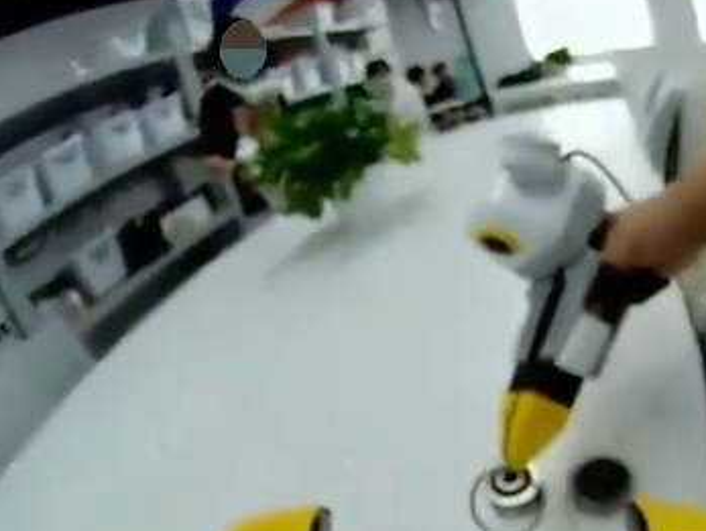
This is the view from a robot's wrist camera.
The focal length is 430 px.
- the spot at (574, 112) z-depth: 1.415 metres
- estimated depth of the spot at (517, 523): 0.237 metres
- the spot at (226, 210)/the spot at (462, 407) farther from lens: the spot at (226, 210)
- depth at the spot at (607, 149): 0.879 metres
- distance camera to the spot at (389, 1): 4.667 metres
